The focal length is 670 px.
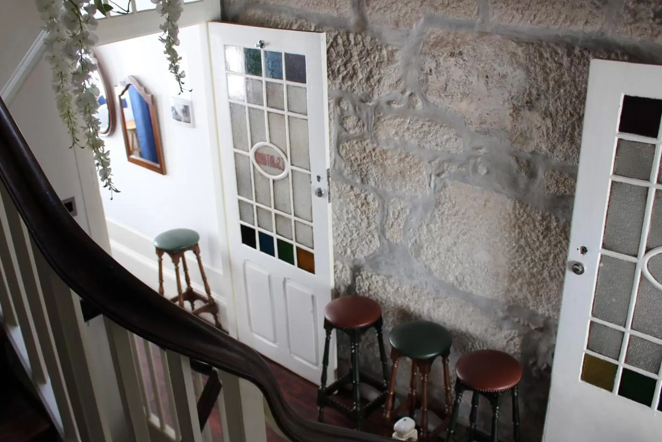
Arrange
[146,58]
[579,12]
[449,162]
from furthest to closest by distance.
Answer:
[146,58] → [449,162] → [579,12]

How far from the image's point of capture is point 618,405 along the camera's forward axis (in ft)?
9.29

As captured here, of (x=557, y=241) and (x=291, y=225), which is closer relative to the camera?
(x=557, y=241)

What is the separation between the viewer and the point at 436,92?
308 centimetres

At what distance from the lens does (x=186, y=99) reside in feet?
14.5

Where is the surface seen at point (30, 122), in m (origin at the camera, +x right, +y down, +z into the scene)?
(-1.21, -0.40, 2.70)

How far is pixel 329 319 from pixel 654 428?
1553 mm

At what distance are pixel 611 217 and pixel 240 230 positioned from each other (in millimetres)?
2254

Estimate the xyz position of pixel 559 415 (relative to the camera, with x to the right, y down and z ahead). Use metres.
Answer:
(1.03, 0.87, 3.02)

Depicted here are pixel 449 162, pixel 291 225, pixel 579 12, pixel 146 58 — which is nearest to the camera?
pixel 579 12

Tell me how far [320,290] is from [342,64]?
1.27 metres

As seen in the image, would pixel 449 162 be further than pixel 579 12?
Yes

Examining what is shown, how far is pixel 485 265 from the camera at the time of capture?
10.5 ft

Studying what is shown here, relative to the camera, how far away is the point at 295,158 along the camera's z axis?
366cm

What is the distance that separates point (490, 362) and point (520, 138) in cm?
102

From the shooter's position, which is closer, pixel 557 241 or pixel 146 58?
pixel 557 241

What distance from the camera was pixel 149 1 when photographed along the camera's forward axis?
3.63m

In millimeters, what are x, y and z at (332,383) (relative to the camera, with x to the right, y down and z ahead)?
(7, 950, 3926)

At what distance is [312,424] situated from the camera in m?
1.43

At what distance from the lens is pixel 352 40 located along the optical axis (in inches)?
129

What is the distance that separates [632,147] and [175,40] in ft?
5.53

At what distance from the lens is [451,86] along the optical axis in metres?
3.02

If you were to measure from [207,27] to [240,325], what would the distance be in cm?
193
